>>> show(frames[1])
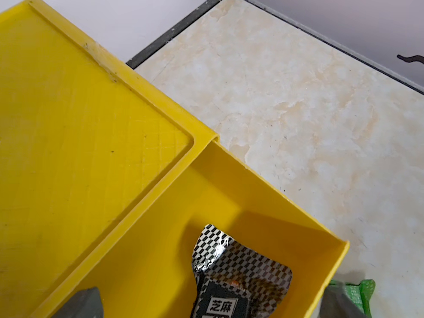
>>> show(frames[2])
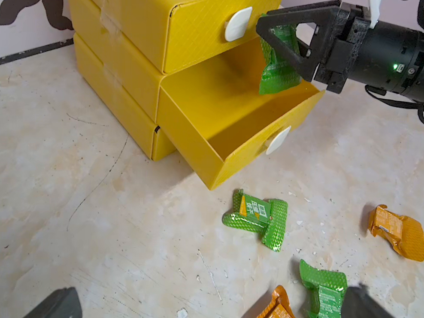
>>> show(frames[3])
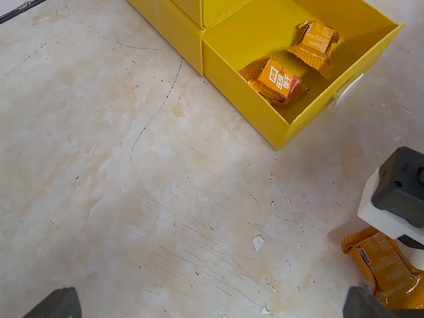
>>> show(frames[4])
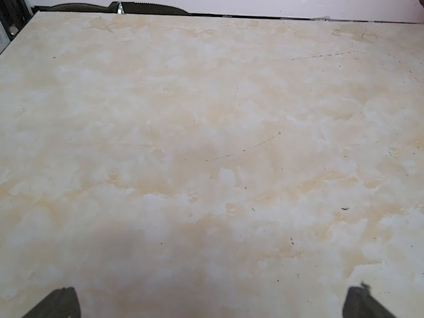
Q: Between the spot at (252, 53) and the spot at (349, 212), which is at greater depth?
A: The spot at (252, 53).
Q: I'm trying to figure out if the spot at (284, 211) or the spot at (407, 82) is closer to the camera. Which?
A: The spot at (284, 211).
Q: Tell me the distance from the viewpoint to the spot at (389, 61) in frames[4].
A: 32.5 cm.
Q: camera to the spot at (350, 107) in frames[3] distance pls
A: 34.9 cm.
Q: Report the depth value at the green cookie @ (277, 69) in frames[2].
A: 31.1 cm.
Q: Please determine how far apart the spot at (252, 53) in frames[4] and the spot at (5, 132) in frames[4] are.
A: 25.2 cm.
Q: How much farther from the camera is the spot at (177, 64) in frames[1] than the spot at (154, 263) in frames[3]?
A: 22.7 cm.
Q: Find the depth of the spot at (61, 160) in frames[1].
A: 16.6 cm.
